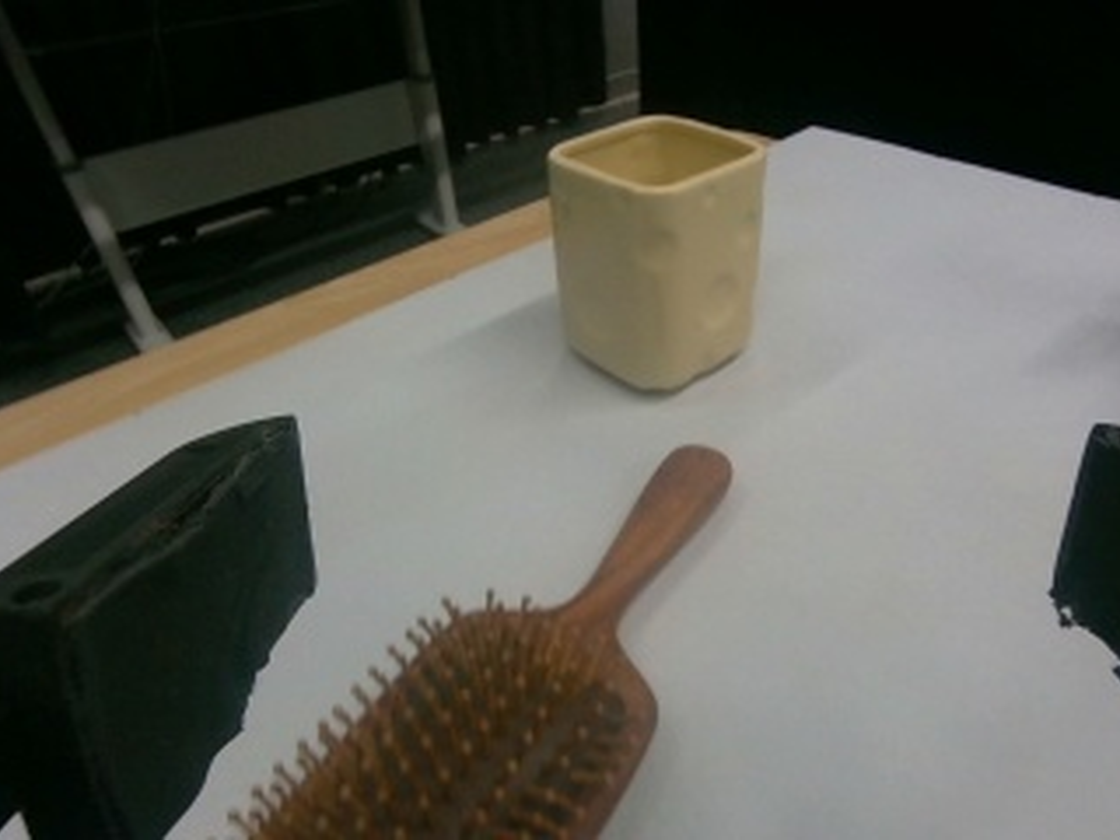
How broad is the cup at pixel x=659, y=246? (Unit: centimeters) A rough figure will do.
10 centimeters

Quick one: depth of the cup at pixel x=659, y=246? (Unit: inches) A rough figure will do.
13 inches

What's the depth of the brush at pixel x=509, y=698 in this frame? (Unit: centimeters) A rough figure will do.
23 centimeters

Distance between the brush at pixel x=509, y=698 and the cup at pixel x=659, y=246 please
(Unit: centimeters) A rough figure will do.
20 centimeters

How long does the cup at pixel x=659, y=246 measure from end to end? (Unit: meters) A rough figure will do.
0.14 meters

